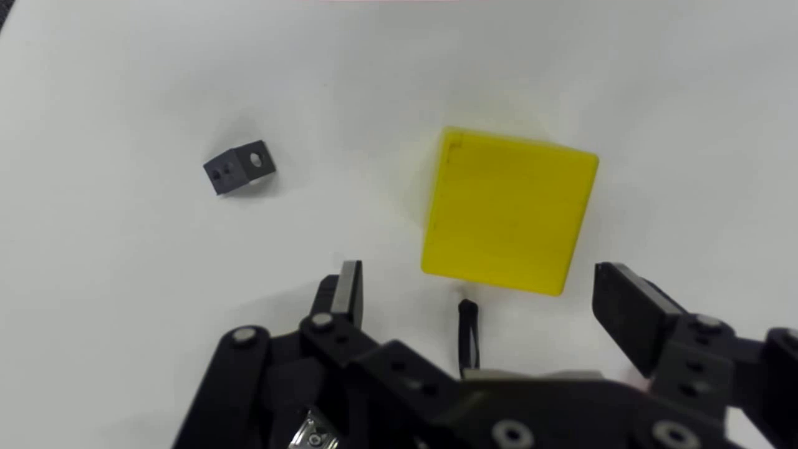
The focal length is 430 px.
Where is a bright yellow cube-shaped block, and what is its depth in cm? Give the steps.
Position in the image: (514, 184)
Edge pixels: (432, 198), (580, 224)
Span in the image = sqrt((580 - 432)**2 + (224 - 198)**2) = 150 px
Real span ~ 4.9 cm
Depth = focal length * real span / span in the image = 430 * 4.9 / 150 = 14.0 cm
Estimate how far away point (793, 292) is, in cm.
18.8
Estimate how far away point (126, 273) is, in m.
0.21
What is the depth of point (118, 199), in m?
0.20
